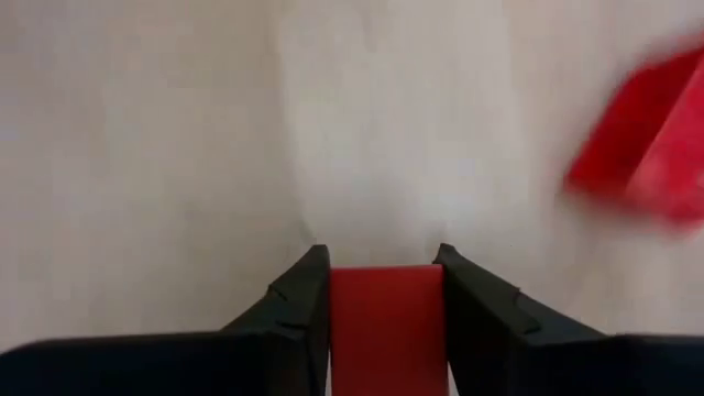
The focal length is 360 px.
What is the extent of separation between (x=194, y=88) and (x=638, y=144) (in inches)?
6.46

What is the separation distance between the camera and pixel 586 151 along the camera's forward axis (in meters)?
0.139

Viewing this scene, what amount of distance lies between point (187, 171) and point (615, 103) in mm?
172

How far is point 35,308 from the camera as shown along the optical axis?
0.136 meters

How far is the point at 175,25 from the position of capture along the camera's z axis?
0.148 metres

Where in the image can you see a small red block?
(384, 319)

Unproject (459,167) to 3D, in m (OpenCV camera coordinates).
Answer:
(0.042, -0.013, 0.143)

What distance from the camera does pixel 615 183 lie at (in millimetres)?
117

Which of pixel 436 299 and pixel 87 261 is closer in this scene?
pixel 436 299

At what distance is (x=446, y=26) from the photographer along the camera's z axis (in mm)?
149

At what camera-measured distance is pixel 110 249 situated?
5.46 inches

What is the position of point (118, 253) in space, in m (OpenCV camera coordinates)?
(-0.092, 0.021, 0.139)

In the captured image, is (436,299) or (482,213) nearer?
(436,299)

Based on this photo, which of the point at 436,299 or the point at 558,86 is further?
the point at 558,86

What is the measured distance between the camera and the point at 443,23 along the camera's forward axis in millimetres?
149

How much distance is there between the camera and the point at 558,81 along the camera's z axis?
0.147m

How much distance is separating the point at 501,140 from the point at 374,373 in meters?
0.104

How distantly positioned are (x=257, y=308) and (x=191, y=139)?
100mm
